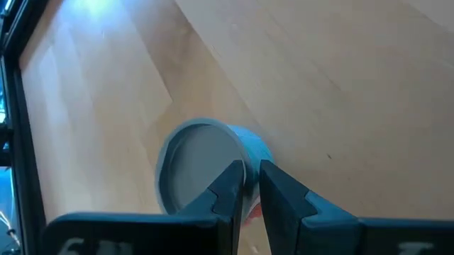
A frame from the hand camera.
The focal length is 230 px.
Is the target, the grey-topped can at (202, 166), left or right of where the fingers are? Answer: left
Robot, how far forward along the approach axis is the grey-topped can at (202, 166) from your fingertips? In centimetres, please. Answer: 1.2
